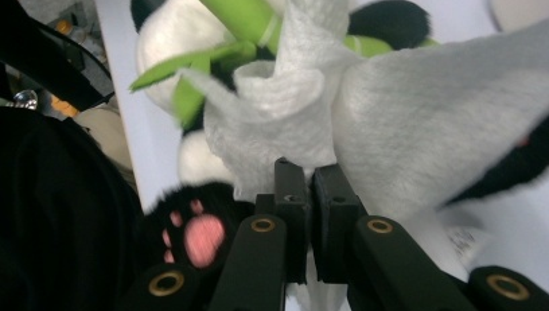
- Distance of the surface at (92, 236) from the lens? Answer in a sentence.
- Its depth is about 305 millimeters.
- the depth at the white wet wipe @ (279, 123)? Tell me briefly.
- Estimated at 94 millimeters.
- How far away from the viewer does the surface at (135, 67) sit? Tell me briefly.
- Maybe 276 millimeters.
